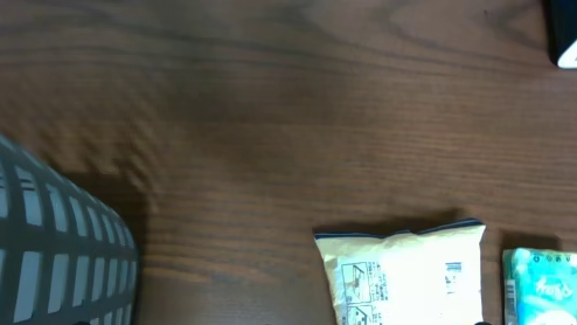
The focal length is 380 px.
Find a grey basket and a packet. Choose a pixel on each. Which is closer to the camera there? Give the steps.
Grey basket: pixel (19, 251), depth ≈ 13.3 cm
Packet: pixel (403, 276), depth ≈ 28.5 cm
Comparison: 13.3 < 28.5
Answer: grey basket
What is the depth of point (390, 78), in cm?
34.9
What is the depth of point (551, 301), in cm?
29.3
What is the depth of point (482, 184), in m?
0.336
